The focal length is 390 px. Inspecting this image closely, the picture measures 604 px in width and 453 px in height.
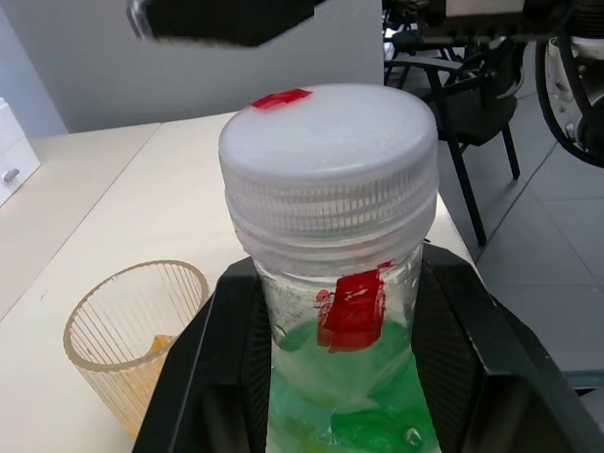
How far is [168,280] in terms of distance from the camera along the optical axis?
223mm

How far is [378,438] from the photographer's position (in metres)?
0.089

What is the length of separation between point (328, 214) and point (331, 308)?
0.065ft

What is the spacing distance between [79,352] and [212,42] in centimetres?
16.6

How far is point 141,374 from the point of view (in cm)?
17.0

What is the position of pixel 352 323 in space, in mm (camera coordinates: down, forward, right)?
(17, 70, 9)

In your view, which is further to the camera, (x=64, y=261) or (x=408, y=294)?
(x=64, y=261)

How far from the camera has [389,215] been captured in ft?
0.191

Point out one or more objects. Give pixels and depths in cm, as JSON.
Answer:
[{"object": "ribbed white cap", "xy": [331, 170], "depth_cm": 5.4}]

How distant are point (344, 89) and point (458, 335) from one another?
0.049 m

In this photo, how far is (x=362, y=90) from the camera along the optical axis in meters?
0.075

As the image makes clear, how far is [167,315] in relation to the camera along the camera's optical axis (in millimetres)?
234

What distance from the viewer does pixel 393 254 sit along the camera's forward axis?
6.3cm

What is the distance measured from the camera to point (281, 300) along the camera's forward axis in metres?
0.072

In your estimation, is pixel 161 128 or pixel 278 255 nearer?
pixel 278 255

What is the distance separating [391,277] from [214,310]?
0.031 metres

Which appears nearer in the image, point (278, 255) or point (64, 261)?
point (278, 255)

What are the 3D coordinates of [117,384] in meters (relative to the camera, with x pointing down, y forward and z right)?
(0.071, 0.172, -0.082)
